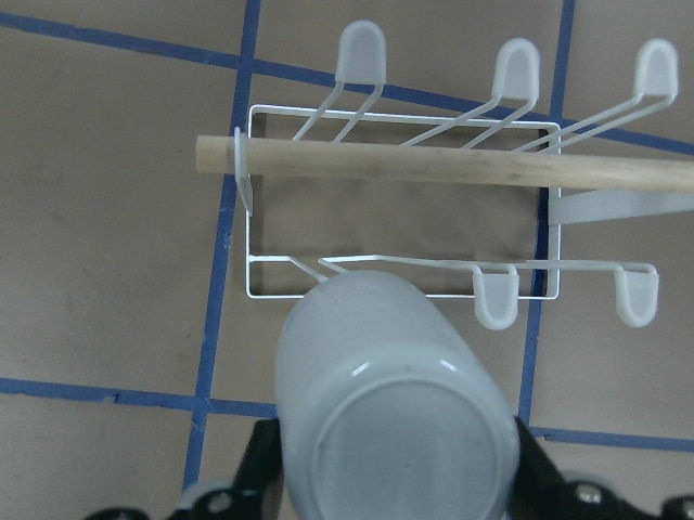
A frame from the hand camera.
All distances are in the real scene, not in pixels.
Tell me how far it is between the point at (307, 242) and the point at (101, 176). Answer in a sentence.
Between the point at (307, 242) and the point at (101, 176), the distance is 5.7 inches.
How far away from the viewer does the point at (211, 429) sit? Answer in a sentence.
From the viewpoint of this photo, the point at (211, 429) is 13.8 inches away.
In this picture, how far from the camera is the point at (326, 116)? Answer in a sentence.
The point at (326, 116) lies at roughly 14.2 inches from the camera.
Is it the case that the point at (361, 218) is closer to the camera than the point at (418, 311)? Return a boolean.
false
